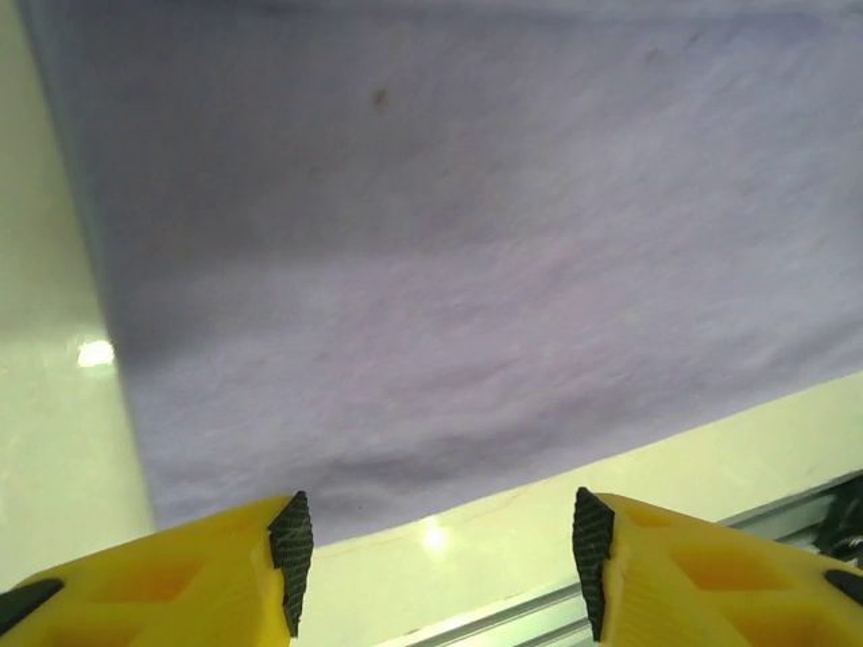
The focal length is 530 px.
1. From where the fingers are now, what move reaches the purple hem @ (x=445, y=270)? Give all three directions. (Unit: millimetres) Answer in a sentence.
Seen from the gripper's frame, the fingertips reach the purple hem @ (x=445, y=270) by moving 2 mm to the right, 21 mm up and 71 mm forward.
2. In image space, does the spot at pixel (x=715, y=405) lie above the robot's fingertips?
Yes.
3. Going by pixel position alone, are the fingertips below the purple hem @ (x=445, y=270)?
Yes.
